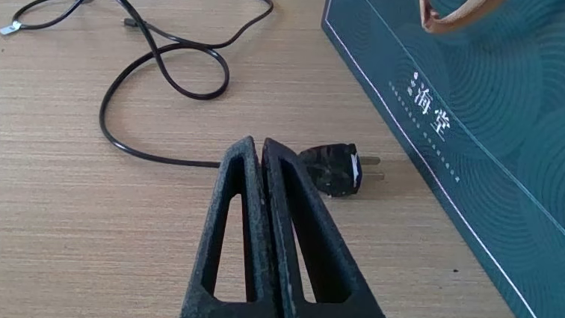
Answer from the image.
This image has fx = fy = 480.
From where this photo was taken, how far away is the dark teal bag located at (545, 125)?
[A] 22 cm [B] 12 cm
[A]
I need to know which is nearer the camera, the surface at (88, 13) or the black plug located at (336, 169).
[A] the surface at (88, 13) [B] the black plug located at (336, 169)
[B]
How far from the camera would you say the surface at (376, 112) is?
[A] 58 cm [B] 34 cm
[B]
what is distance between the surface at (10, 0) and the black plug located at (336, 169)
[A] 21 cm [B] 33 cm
[B]
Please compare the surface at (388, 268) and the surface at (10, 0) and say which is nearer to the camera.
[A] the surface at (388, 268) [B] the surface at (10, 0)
[A]
